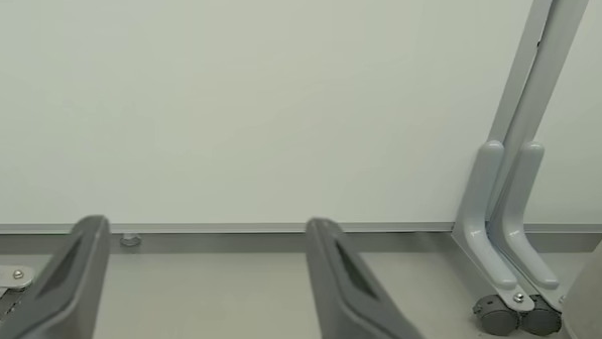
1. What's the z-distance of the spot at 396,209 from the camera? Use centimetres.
about 90.4 cm
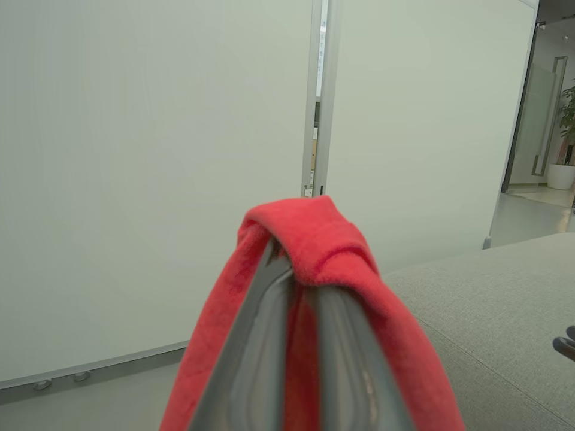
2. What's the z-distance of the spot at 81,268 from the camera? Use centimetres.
about 65.1 cm
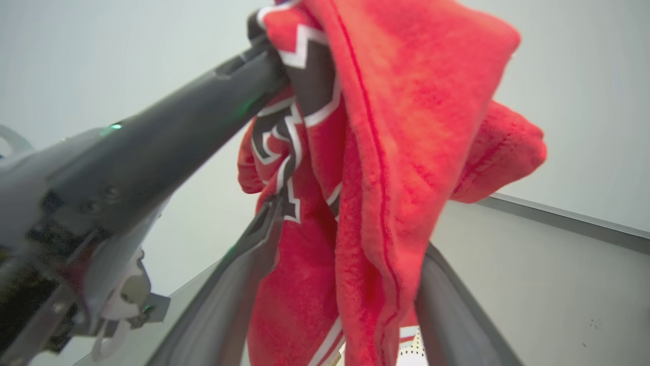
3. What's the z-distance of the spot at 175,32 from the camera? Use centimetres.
about 61.1 cm
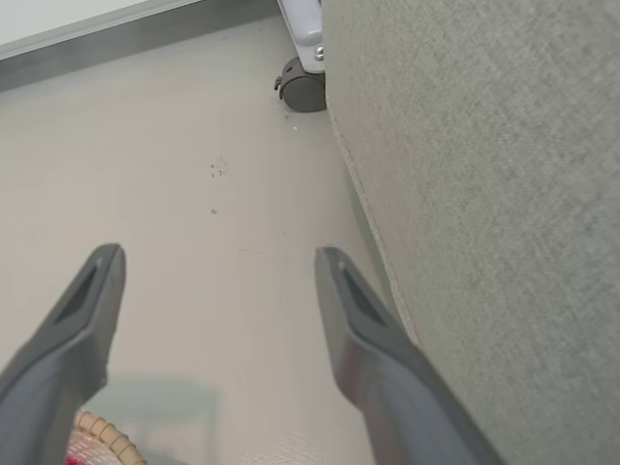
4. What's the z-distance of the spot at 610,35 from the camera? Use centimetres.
about 12.4 cm
